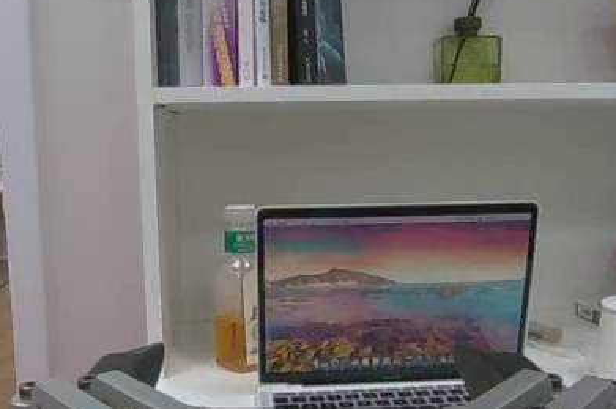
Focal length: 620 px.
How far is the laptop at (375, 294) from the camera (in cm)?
65.5
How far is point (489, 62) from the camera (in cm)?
89.1
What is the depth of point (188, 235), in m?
0.928
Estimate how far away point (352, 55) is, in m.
0.914
